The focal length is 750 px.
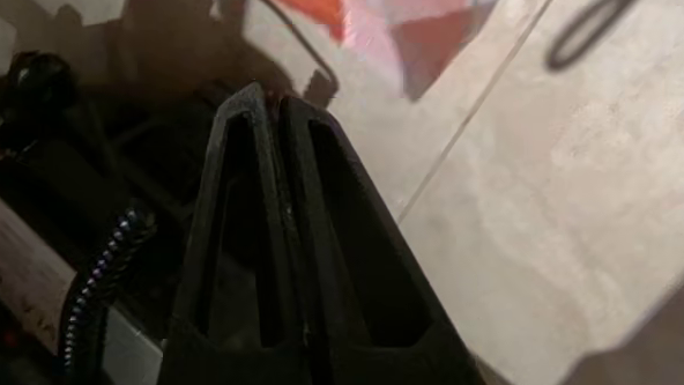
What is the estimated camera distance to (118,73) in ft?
2.062

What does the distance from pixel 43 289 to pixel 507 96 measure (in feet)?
1.000

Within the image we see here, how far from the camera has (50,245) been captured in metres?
0.393

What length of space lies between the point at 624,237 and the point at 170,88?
35.2 cm

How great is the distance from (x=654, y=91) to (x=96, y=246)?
0.314 m

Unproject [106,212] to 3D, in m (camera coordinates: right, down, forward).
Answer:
(-0.129, 0.011, 0.398)

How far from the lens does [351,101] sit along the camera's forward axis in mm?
533

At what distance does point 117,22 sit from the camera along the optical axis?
1.983 feet

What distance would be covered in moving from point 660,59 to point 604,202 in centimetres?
9.7

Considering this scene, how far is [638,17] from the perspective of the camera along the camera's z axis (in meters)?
0.426

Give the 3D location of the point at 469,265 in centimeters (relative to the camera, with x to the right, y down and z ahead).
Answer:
(8.7, 5.1, 55.2)

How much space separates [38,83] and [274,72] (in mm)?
188

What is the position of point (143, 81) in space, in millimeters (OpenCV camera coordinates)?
(-169, -95, 617)

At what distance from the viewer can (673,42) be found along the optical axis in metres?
0.424

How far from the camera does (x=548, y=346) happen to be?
552 mm

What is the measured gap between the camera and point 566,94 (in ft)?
1.522

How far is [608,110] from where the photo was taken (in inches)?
18.00

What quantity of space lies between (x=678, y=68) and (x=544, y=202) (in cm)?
11.8
